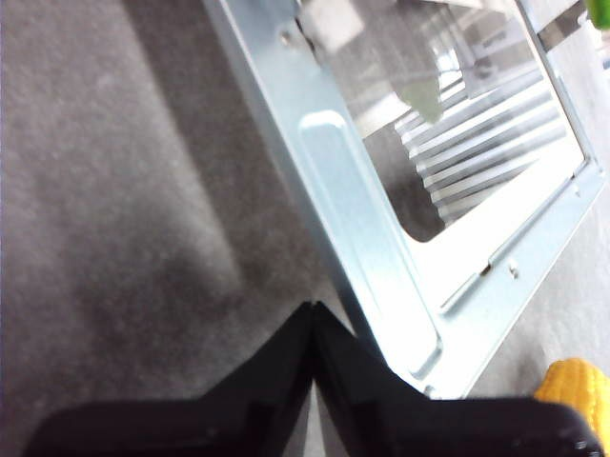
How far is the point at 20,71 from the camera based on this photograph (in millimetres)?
114

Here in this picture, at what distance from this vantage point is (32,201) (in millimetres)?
108

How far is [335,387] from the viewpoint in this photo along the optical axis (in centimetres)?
8.7

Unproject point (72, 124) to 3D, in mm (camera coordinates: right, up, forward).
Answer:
(-66, 29, 120)

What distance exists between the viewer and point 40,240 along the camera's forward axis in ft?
0.352

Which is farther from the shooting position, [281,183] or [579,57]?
[579,57]

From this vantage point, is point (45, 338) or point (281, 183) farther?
point (281, 183)

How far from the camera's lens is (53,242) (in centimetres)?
10.9

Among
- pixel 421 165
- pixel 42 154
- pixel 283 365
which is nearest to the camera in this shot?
pixel 283 365

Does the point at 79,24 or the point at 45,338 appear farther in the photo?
the point at 79,24

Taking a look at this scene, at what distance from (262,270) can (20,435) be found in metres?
0.079

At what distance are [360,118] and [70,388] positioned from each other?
15.9 centimetres

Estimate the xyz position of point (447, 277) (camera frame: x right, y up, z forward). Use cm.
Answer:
(4.3, -1.5, 13.7)

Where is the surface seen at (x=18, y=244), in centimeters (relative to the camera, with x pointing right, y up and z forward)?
(-7.0, -0.4, 10.4)

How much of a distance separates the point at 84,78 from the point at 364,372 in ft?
0.366

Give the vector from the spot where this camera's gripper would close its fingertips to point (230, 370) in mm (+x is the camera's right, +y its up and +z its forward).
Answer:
(-26, -14, 9)

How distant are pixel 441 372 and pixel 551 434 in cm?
6.7

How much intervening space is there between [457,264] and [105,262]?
0.106m

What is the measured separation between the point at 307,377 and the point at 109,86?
10.2 cm

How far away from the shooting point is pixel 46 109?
116 millimetres

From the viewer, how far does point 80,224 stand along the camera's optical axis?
11.4 cm

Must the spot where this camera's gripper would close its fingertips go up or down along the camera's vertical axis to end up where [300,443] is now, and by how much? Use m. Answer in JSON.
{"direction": "down", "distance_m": 0.021}

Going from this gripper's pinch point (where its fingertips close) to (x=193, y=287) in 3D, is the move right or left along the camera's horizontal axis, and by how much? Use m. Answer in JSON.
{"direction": "left", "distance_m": 0.037}

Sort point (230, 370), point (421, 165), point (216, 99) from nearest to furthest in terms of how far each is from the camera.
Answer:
point (230, 370) < point (216, 99) < point (421, 165)

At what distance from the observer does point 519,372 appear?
0.815 ft

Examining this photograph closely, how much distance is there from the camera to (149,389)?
0.115 metres

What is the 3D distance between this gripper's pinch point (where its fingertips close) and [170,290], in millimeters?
44
